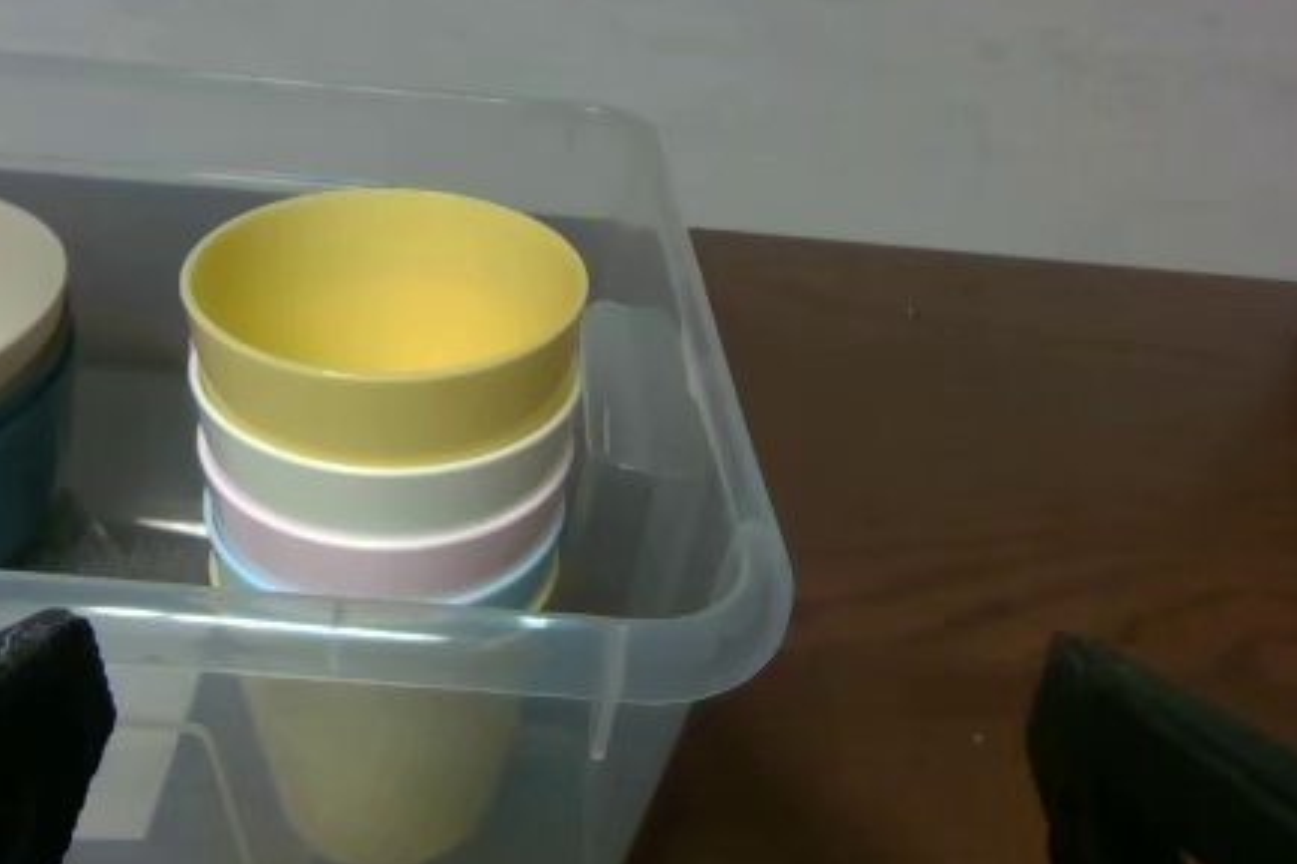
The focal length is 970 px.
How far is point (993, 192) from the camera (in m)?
0.61
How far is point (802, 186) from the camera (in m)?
0.61
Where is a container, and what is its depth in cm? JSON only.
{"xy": [132, 150], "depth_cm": 37.1}
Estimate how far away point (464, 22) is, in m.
0.55
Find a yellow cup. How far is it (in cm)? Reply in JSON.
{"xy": [378, 300], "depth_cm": 21.4}
